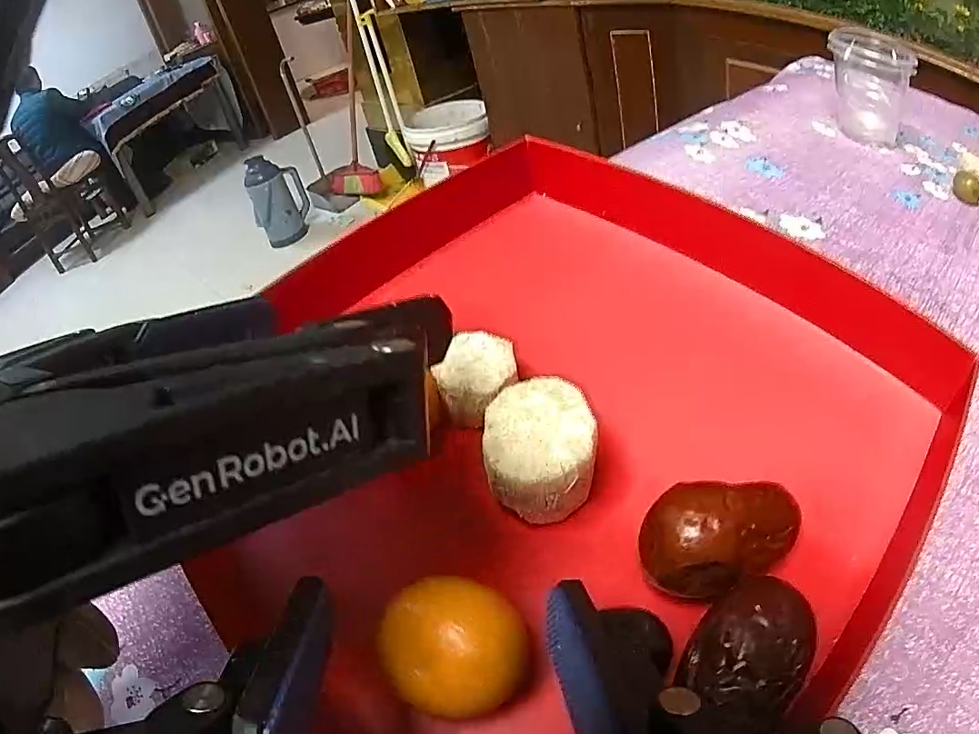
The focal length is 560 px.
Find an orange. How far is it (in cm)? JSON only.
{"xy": [452, 638], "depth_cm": 12.4}
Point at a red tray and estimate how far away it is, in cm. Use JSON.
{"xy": [719, 347], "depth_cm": 19.0}
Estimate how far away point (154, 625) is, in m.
0.170
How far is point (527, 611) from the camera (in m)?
0.149
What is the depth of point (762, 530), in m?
0.123
